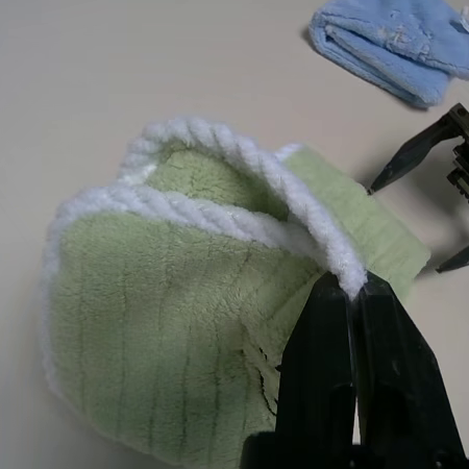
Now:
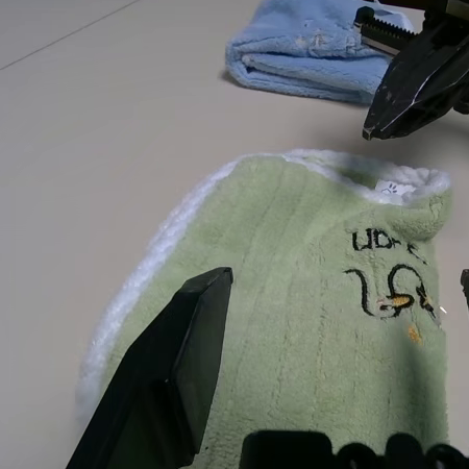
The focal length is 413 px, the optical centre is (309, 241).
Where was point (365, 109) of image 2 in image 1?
[414, 112]
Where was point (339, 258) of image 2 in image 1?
hidden
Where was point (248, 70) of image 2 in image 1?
[327, 39]
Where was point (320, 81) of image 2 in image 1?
[385, 75]
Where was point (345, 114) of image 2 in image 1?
[396, 111]
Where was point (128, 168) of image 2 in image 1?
[204, 102]
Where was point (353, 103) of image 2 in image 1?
[406, 102]
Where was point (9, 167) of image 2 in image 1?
[108, 68]
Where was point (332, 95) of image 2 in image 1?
[391, 90]
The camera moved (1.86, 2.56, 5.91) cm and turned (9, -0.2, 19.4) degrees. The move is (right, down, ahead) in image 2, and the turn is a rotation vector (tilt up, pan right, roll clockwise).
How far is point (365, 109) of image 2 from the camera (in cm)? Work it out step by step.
In image 1: (414, 112)
Lens distortion: small
With the camera's turn undone = (414, 112) rotated by (-9, 0.2, -19.4) degrees = (375, 153)
Parallax in y = 153 − 109 = 44 px
Pixels from centre = 153 − 241 = -88 px
Depth = (focal length × move down − pixels from centre × move ahead) ÷ parallax = (413 × 2.56 − (-88) × 5.91) ÷ 44 = (1057.28 − (-520.08)) ÷ 44 = 1577.36 ÷ 44 = 35.8 cm
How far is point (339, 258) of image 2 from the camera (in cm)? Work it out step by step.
In image 1: hidden, so can't triangulate
Depth by eye ≈ 18.7 cm
